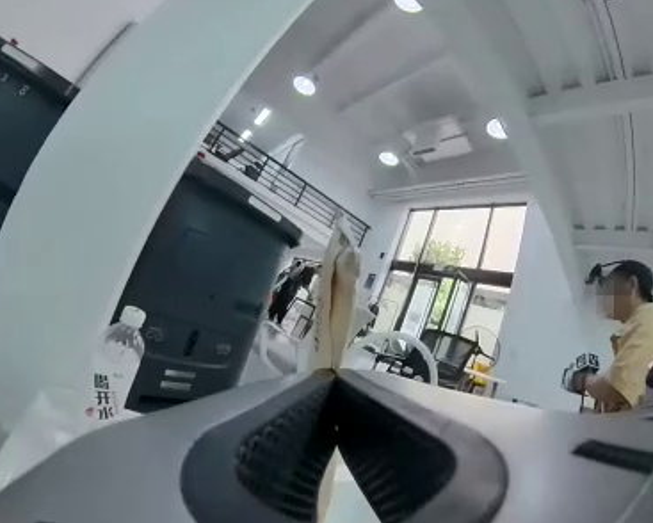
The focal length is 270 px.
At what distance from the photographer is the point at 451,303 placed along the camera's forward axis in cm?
552.7

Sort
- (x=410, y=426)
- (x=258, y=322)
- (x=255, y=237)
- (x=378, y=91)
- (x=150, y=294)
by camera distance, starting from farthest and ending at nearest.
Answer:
(x=378, y=91) > (x=258, y=322) > (x=255, y=237) > (x=150, y=294) > (x=410, y=426)

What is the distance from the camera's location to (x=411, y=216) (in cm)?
724.8

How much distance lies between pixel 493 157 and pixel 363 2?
4.121 metres

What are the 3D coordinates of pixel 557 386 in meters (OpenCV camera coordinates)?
(3.695, 2.109, 3.344)

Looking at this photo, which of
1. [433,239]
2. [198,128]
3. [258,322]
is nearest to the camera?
[198,128]

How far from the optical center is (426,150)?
18.571ft

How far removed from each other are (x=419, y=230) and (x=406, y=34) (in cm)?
466.0

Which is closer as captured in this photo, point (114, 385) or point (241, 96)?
point (114, 385)

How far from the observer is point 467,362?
69.03 inches

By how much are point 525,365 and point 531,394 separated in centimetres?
48.9

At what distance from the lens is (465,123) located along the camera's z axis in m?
4.779

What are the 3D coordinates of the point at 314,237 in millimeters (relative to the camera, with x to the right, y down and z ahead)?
(-312, -592, 6598)

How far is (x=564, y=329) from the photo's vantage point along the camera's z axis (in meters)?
3.575

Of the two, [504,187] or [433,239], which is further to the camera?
[433,239]

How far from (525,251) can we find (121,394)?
5.953 meters

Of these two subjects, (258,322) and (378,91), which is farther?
(378,91)

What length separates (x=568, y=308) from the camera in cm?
363.7

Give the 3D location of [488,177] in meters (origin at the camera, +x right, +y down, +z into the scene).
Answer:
(3.522, -1.799, 5.103)

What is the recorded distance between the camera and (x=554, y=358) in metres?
3.548

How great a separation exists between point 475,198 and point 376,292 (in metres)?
3.446

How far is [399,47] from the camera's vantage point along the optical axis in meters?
3.814

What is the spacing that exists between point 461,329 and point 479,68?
5094mm
